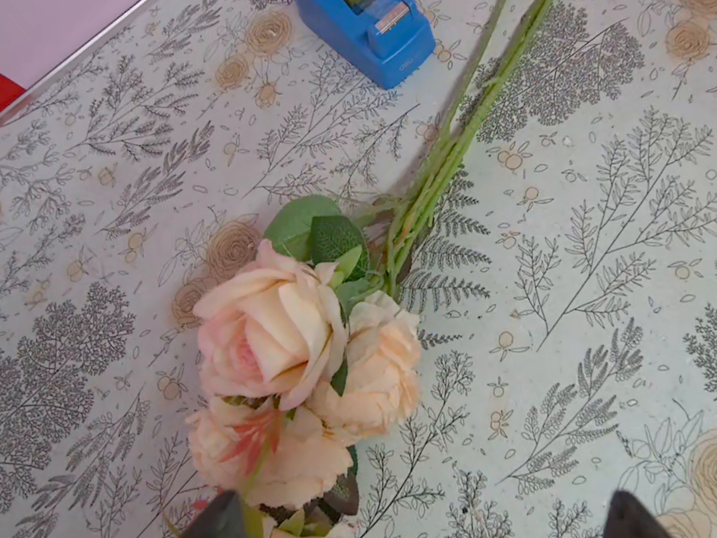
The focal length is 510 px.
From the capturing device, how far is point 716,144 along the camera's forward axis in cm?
27.5

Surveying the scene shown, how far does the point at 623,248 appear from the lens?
0.915 feet

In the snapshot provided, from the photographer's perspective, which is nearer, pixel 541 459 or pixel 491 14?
pixel 541 459

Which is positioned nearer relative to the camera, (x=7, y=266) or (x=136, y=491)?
(x=136, y=491)

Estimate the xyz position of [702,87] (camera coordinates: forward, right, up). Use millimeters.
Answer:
(285, 218, 106)

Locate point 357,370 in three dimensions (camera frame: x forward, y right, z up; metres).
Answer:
(0.239, 0.002, -0.042)

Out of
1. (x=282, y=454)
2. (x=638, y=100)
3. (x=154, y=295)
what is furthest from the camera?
(x=154, y=295)

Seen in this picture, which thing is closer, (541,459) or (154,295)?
(541,459)

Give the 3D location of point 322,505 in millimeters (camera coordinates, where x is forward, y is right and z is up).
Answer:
(287, -16, -115)

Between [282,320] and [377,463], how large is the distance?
11.7 centimetres

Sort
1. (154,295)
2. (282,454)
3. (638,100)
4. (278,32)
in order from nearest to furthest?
(282,454), (638,100), (154,295), (278,32)

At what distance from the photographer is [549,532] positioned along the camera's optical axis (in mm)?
258

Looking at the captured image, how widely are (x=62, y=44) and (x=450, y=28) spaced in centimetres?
31.9

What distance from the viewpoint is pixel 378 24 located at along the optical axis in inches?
12.67

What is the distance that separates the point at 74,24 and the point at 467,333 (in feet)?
1.294

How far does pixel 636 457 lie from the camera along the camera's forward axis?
25.3 centimetres

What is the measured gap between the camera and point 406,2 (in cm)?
32.1

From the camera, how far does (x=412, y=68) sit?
0.346 metres

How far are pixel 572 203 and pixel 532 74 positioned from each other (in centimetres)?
9.2

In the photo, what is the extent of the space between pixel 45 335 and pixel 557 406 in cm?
33.5

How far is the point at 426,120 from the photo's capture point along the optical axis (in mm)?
339

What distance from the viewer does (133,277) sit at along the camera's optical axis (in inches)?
14.78

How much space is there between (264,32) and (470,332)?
0.273 m
